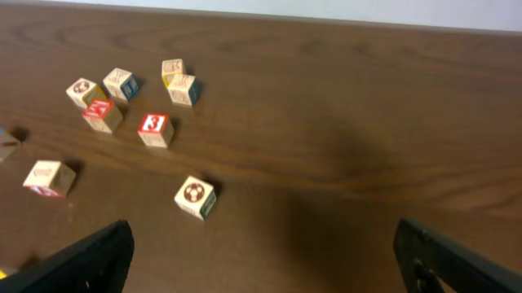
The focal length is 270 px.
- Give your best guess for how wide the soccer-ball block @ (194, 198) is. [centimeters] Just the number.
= 3.8
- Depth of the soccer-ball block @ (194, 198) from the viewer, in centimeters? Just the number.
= 26.6
